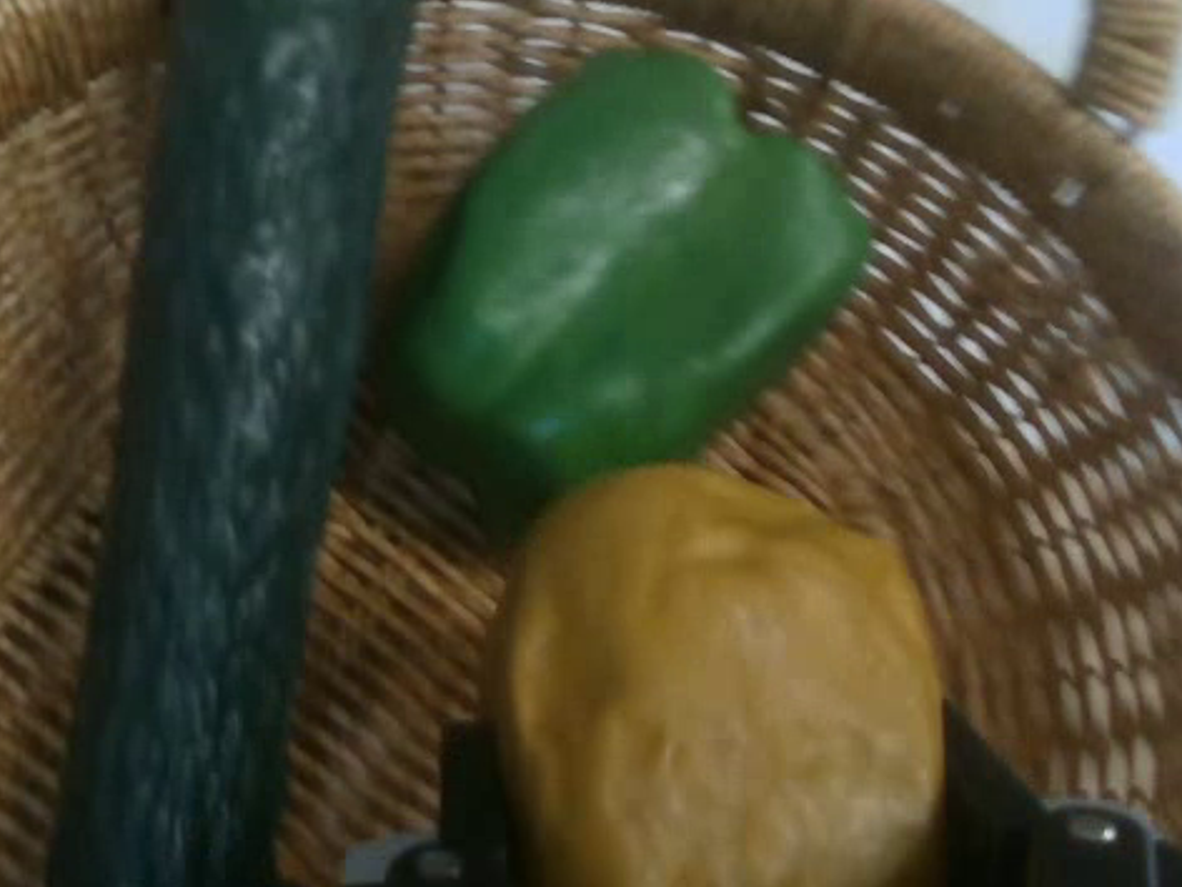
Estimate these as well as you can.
Operator: How must the pepper located at (639, 261) translate in the camera frame (left/right, up/down, forward/back) to arrive where the cucumber located at (251, 299) is? [meters] Count left and up and forward as positive.
Robot: [0.063, -0.013, -0.044]
Operator: Does the pepper have a width larger than 0.2 m? Answer yes or no.
Robot: no
